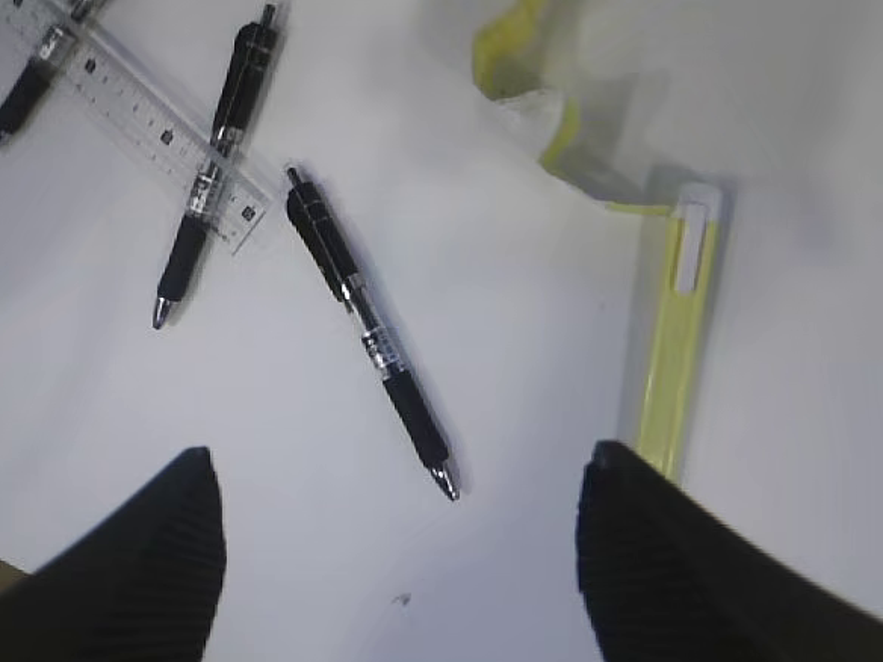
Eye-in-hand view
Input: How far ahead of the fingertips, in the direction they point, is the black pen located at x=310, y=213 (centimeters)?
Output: around 18.9 centimeters
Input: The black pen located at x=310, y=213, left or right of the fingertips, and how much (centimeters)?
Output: left: 3.0 centimeters
